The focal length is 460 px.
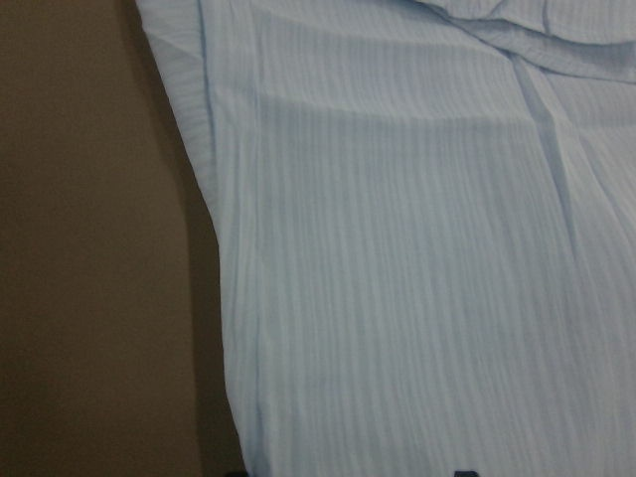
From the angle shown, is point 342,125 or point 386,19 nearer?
point 342,125

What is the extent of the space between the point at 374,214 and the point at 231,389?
0.092m

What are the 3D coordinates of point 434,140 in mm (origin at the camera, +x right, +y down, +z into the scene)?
(54, -47, 216)

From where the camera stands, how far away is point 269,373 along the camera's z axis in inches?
6.69

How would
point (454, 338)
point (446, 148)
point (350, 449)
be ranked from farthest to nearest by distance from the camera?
point (446, 148)
point (454, 338)
point (350, 449)

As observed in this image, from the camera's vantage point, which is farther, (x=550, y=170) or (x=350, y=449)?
(x=550, y=170)

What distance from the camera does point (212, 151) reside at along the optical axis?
0.185 m

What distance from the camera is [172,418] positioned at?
0.529ft

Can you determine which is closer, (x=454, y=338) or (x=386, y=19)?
(x=454, y=338)

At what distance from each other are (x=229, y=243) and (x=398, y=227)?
0.073 metres

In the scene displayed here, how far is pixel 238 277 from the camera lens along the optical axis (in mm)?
177

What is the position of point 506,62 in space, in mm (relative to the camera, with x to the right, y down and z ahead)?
(99, -95, 243)

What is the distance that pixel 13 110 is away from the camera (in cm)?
17.8

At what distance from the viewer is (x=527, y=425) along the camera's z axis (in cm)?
19.1

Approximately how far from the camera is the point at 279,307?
178 mm

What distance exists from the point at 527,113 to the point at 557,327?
0.108 m

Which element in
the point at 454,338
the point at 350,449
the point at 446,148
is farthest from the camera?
the point at 446,148

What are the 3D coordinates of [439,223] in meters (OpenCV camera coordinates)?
(0.054, -0.008, 0.205)

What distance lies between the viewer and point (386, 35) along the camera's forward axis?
0.226m

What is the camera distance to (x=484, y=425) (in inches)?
7.35

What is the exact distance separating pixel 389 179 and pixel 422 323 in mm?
64

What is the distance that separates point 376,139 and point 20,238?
147mm

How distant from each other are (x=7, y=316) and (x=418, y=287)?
15.4 cm
